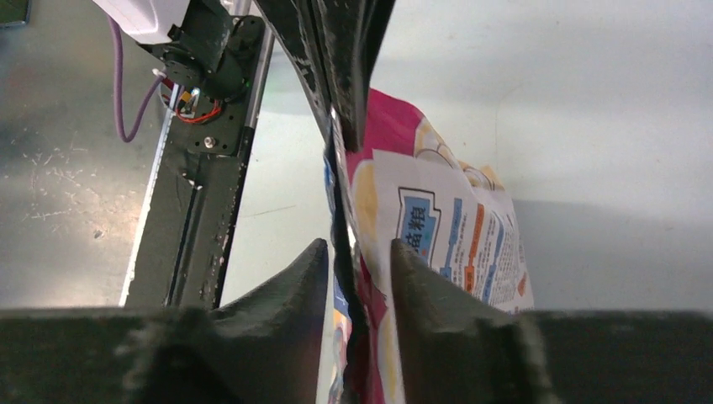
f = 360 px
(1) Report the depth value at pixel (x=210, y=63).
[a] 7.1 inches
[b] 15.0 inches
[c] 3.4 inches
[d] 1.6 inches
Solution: b
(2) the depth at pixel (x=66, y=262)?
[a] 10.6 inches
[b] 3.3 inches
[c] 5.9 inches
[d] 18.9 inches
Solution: d
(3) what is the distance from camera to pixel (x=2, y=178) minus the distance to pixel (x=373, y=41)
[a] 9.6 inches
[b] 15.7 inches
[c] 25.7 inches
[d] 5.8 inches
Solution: b
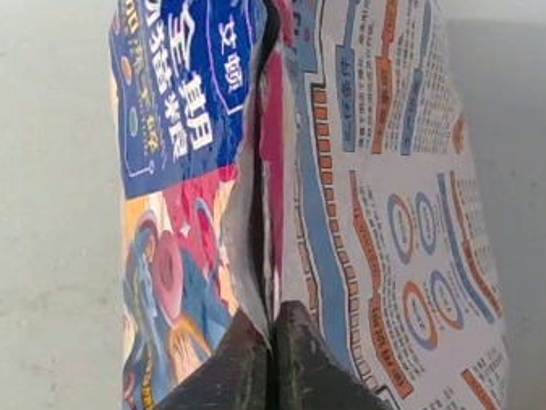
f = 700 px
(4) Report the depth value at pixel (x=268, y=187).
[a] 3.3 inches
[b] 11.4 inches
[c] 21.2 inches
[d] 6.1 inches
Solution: d
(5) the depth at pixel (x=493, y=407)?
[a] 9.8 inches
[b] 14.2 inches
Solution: a
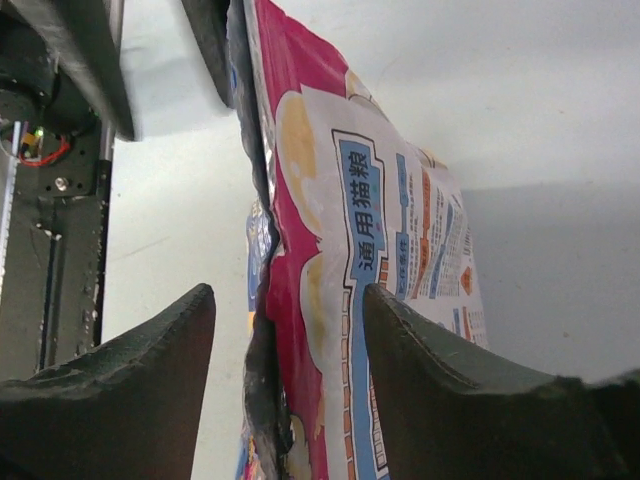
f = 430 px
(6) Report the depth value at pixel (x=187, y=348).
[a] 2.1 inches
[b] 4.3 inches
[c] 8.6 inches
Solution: b
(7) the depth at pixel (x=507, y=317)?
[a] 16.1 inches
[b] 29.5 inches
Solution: a
